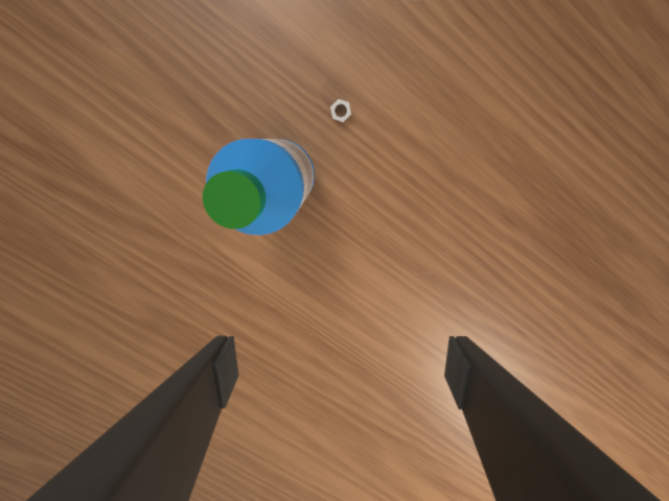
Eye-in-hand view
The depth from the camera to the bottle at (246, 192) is 165 millimeters.
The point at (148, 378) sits 382 millimeters from the camera.
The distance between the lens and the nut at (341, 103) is 273 millimeters.
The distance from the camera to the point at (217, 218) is 170 millimeters.
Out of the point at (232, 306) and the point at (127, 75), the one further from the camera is the point at (232, 306).
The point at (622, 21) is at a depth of 256 millimeters.
